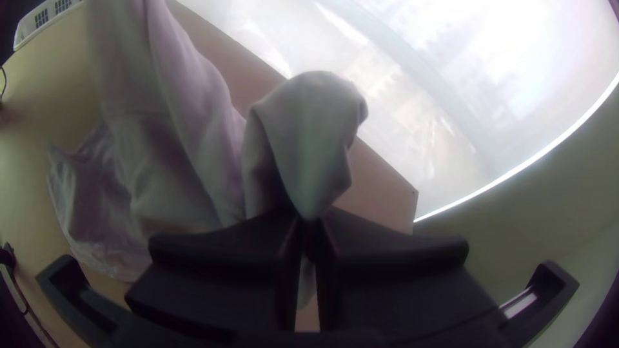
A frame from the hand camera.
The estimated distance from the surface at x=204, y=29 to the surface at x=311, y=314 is 26.0 in.
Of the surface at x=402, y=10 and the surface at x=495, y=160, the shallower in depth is the surface at x=402, y=10.
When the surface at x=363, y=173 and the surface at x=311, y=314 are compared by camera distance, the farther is the surface at x=363, y=173.
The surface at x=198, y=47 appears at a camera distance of 17.2 in.
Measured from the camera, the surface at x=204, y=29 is 18.7 in away.
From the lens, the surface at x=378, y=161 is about 20.5 in away.
